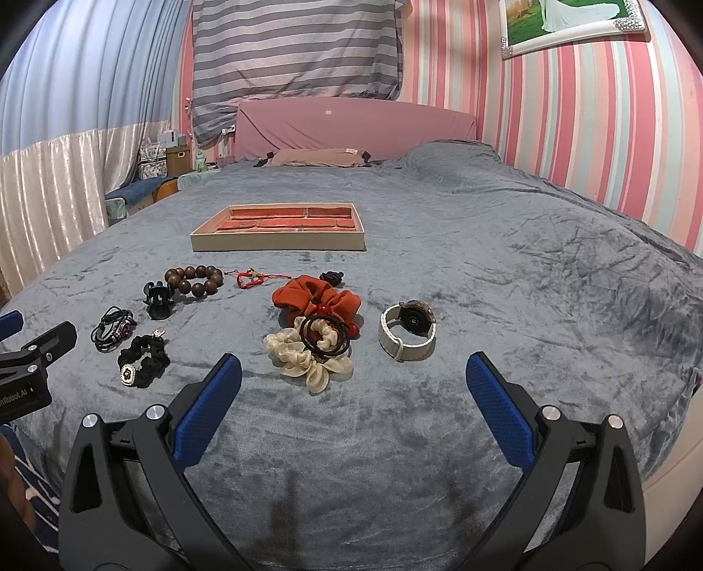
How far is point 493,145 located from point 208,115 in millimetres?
2336

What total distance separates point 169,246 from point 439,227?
62.2 centimetres

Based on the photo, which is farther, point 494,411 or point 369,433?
point 369,433

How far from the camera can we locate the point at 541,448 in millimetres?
50

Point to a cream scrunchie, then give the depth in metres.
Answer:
(308, 356), 0.223 metres

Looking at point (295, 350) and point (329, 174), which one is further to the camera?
point (329, 174)

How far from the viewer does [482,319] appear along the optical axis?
329 mm

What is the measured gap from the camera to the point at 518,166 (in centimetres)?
141.3

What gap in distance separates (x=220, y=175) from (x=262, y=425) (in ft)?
4.851

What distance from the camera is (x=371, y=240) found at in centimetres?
54.6

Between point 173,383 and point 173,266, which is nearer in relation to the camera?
point 173,383

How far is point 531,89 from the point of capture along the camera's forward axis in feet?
3.593

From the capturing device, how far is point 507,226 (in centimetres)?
58.0

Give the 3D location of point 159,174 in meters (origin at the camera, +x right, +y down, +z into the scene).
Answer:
(-1.592, -0.871, 1.712)

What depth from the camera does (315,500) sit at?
0.135 m

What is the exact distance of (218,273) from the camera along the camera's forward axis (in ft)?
1.209

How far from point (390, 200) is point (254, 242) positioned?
1.824 ft

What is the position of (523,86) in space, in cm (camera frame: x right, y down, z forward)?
(112.5, -126.1, 116.1)

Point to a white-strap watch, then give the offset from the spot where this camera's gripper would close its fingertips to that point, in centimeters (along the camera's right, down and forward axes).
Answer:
(409,330), offset (6.7, 2.3, 18.4)

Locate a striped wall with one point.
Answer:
(593, 132)

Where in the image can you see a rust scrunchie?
(314, 299)
